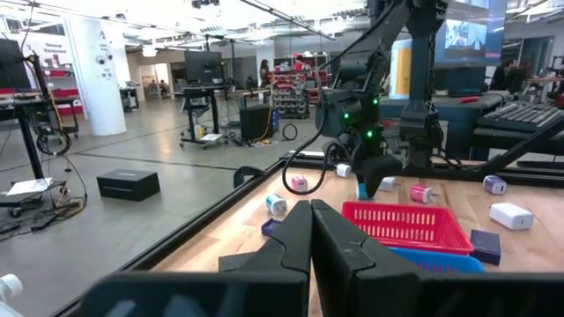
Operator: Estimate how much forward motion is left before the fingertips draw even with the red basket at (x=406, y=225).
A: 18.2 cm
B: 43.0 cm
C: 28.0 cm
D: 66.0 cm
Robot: C
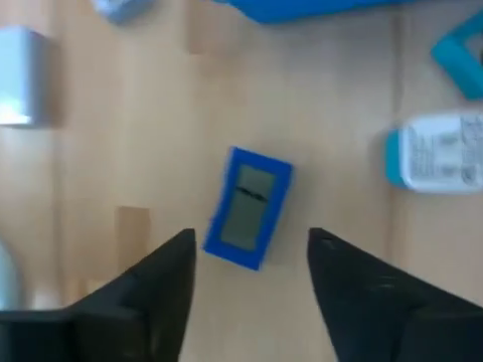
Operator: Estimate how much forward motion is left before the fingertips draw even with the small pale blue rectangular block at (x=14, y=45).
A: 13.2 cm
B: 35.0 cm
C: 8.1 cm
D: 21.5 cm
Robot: A
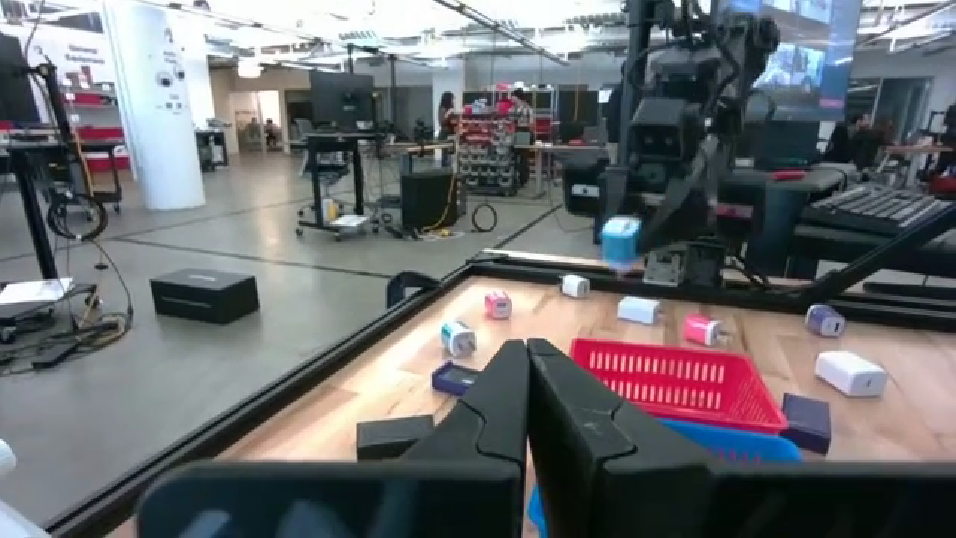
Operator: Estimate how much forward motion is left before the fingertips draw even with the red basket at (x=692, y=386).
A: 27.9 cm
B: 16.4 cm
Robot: A
